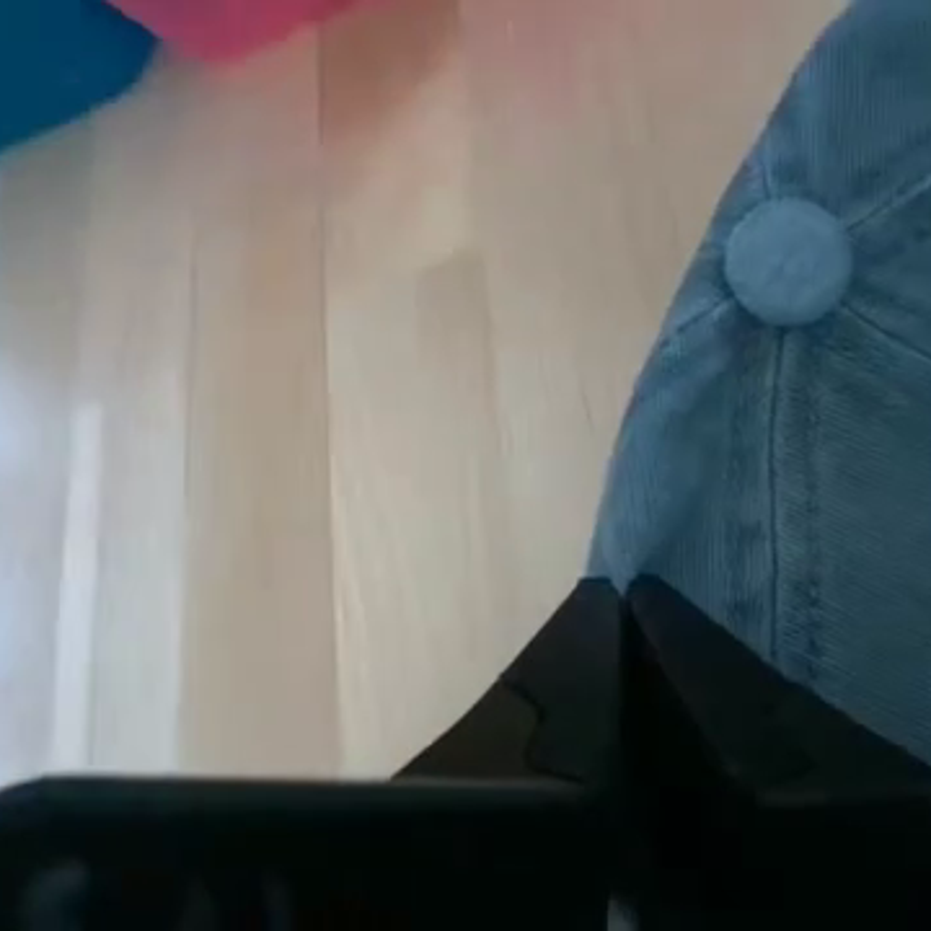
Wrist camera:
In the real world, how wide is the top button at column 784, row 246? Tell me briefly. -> About 0.020 metres, judging by the image.
